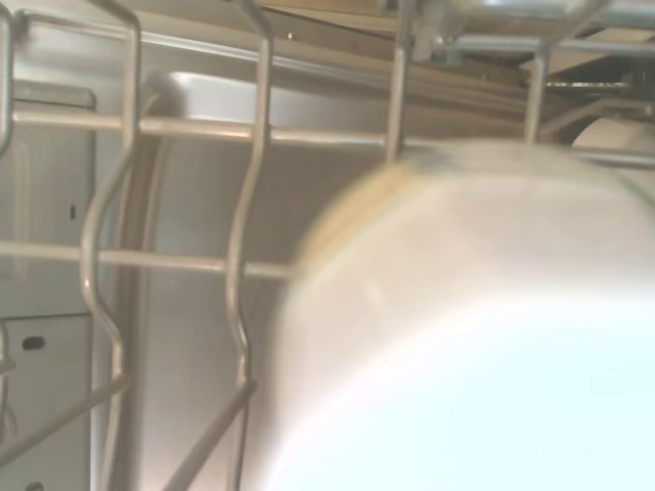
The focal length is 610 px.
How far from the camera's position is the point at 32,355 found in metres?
0.287

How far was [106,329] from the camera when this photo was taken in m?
0.303

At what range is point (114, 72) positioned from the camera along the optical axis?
0.966 ft

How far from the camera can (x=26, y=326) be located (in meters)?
0.285

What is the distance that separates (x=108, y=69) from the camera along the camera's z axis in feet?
0.963

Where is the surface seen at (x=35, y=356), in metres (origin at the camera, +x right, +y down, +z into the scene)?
(-0.140, 0.050, 0.288)

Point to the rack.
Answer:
(246, 205)

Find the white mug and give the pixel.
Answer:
(481, 338)

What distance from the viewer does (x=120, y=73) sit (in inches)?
11.62

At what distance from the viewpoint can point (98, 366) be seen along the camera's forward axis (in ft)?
1.000

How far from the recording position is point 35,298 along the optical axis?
286 millimetres
